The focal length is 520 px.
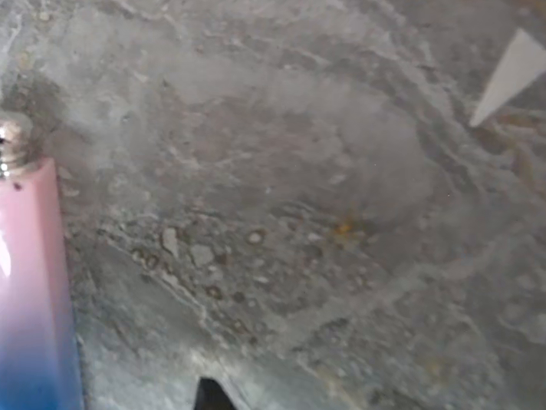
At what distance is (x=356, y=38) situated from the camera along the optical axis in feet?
0.36

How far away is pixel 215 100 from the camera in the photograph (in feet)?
0.36

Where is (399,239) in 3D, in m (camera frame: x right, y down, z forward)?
(0.023, 0.006, 0.123)

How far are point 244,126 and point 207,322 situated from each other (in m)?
0.04

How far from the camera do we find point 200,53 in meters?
0.11

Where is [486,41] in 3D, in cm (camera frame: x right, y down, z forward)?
(3.8, -3.0, 11.5)

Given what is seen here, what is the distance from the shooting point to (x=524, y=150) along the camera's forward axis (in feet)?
0.40

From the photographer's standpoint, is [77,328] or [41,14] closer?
[41,14]

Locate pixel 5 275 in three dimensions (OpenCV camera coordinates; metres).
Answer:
(-0.051, 0.014, 0.094)

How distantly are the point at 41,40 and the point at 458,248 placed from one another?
95mm

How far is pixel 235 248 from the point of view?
0.12 m

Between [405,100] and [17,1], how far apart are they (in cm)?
8.2

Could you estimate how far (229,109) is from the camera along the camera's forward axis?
11.0 cm

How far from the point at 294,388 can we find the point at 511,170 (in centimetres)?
6.1

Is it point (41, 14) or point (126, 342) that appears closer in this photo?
point (41, 14)

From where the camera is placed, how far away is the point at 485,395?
13.5 centimetres

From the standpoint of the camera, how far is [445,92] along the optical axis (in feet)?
0.38

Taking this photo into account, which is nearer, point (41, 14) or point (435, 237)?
point (41, 14)

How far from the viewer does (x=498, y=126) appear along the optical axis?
0.12 meters

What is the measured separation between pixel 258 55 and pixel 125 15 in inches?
1.13
